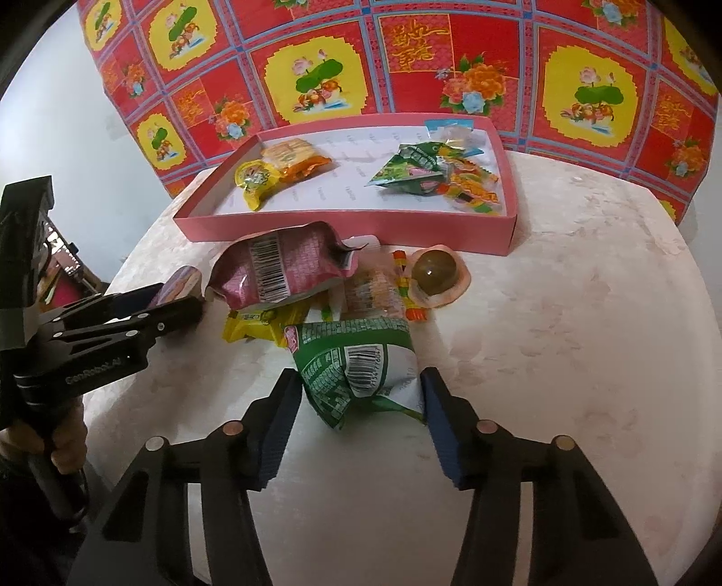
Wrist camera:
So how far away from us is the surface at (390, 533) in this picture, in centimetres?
around 9.0 cm
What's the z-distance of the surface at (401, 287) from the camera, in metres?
around 0.148 m
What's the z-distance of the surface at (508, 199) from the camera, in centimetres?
around 15.6 cm
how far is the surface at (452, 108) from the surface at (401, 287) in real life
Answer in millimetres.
around 217 mm
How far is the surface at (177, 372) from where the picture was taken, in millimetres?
around 155 mm
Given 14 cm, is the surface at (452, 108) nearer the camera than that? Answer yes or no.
no
